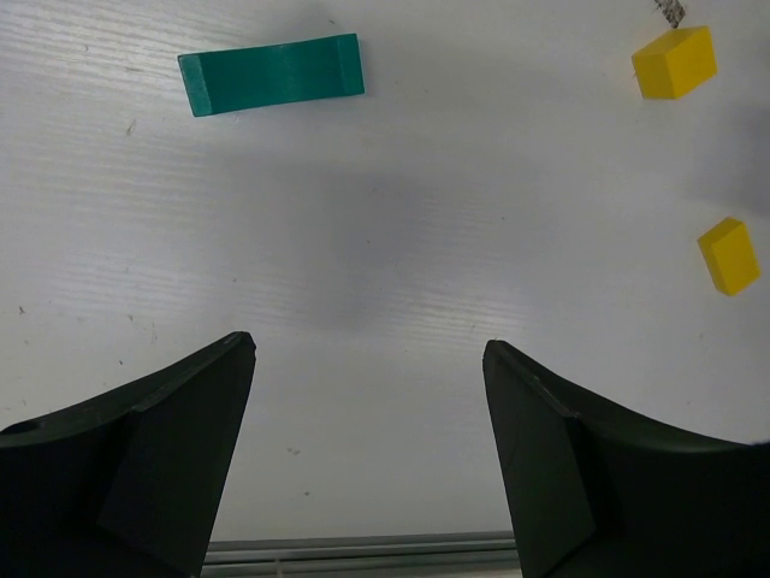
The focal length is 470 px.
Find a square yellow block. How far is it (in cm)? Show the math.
Location: (677, 63)
Edges: (667, 32), (685, 94)
Size in pixels = √((685 − 667)² + (94 − 32)²) = 65 px
Physical size ≈ 3.5 cm
Distance = focal length × physical size / size in pixels = 470 × 3.5 / 65 = 25.3 cm
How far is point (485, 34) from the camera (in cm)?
23.3
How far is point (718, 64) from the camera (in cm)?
26.5
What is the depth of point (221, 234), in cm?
24.6
